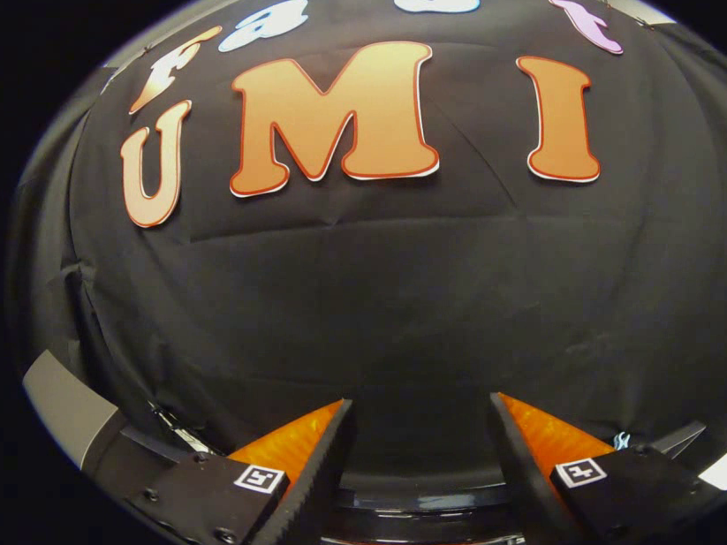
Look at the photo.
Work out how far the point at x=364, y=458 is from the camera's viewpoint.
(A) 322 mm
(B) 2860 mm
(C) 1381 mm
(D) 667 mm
(D) 667 mm
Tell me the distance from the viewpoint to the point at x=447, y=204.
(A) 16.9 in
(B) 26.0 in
(A) 16.9 in
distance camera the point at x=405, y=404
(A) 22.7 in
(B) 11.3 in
(A) 22.7 in
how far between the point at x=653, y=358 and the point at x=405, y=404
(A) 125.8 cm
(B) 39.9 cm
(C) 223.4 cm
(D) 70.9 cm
(D) 70.9 cm
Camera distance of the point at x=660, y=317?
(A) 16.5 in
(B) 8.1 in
(A) 16.5 in
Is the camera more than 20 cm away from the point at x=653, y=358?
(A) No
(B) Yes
(B) Yes
